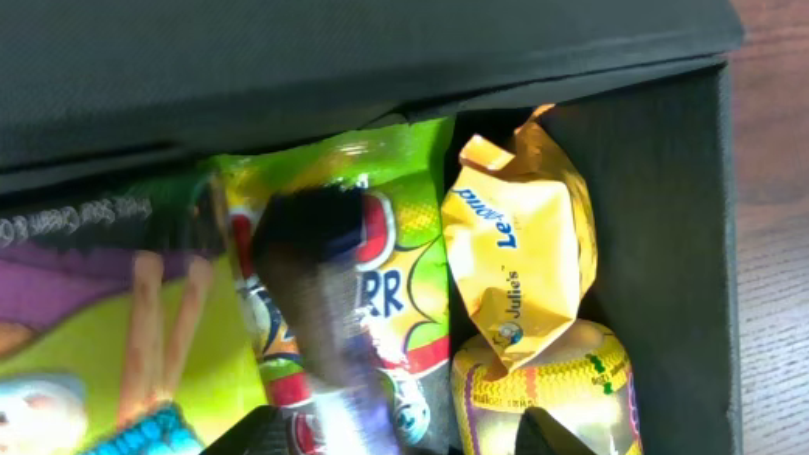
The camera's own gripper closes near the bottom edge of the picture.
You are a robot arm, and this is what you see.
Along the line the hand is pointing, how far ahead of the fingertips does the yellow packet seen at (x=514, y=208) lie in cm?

Approximately 6.0 cm.

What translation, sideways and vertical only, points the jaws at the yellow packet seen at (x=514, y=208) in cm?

Right: 3.3 cm, then up: 2.2 cm.

